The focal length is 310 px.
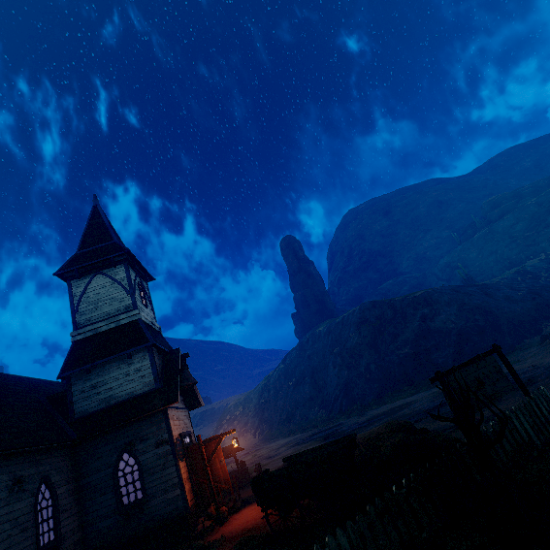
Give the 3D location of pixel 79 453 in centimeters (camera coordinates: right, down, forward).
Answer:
(-829, 755, 1283)

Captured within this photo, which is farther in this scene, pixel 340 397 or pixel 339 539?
pixel 340 397

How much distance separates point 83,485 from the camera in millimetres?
12369

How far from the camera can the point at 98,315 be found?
1576 cm

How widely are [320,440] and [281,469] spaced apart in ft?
54.8

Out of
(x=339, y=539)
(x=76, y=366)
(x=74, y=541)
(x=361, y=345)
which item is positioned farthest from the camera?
(x=361, y=345)

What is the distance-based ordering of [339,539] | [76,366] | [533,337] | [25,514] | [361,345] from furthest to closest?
[361,345], [533,337], [76,366], [25,514], [339,539]

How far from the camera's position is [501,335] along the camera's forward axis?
31.0 metres

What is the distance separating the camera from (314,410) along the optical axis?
43472 mm

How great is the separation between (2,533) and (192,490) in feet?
21.7

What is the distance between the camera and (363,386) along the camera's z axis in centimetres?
3627

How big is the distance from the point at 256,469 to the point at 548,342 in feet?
74.6

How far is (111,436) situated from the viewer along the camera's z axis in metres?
13.1

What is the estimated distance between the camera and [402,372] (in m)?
34.4

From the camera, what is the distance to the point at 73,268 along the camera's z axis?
53.7 feet

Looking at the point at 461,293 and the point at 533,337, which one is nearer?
the point at 533,337

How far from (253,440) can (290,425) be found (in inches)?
261

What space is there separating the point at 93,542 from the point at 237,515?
18.0 feet

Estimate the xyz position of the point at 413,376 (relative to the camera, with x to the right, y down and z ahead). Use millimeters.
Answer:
(14553, 10781, 32961)

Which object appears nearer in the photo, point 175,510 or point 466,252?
point 175,510

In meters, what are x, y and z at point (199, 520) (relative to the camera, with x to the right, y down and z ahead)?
(-3.08, 9.95, 12.40)

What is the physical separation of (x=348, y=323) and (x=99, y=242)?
40.6 metres

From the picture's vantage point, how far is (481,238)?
6439 cm
